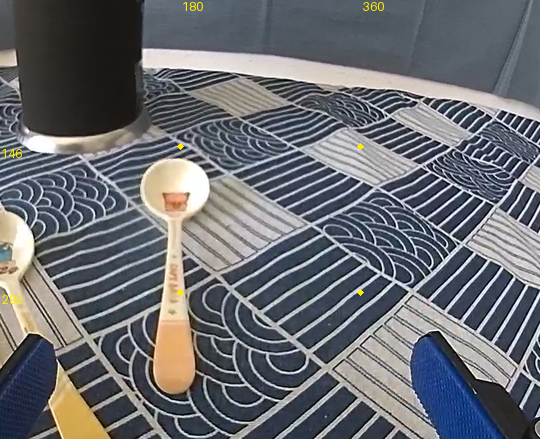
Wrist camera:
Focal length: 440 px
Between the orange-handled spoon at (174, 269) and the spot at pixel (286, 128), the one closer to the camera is the orange-handled spoon at (174, 269).
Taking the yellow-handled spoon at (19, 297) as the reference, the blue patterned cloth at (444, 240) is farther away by 10cm.
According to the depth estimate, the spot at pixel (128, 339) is 18cm from the camera.
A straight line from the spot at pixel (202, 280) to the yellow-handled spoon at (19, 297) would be 9cm long.
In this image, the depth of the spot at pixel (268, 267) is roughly 23cm.
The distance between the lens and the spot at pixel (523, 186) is 36cm.
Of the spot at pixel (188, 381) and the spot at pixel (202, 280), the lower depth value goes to the spot at pixel (188, 381).
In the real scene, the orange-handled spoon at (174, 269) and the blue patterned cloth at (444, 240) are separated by 18cm, point to point.
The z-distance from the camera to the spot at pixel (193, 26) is 52cm.
